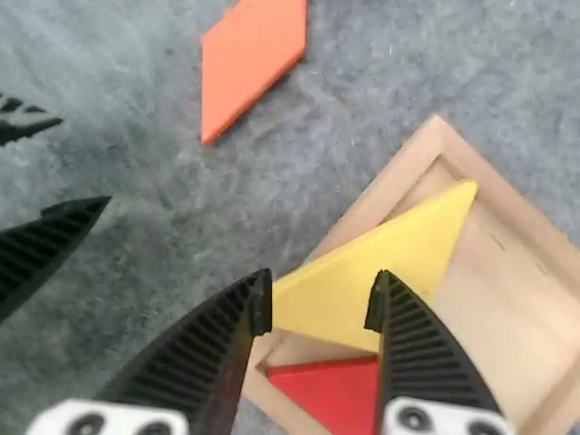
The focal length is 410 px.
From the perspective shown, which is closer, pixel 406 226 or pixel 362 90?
pixel 406 226

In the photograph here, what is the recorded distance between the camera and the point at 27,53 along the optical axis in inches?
6.22

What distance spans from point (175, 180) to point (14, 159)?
59 mm

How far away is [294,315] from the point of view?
15.3 centimetres

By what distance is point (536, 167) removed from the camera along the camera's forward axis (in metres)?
0.179

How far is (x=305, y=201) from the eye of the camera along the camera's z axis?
0.171m

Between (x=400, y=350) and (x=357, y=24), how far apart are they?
0.134 meters

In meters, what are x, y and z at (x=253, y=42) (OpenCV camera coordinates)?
(-0.012, -0.064, 0.154)

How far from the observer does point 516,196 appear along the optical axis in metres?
0.162

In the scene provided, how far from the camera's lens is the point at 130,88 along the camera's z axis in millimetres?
164

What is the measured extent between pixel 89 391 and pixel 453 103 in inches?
7.37

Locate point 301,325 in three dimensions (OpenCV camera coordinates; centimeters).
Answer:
(0.6, 4.2, 15.4)

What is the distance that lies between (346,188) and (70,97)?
0.377 feet

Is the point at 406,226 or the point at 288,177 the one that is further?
the point at 288,177

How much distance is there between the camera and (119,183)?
161mm

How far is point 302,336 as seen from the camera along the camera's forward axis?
165mm

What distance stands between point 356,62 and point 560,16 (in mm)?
93

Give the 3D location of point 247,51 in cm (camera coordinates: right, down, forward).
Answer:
(-1.4, -6.0, 15.4)

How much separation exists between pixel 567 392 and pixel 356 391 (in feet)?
0.310

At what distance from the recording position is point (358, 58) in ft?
0.561
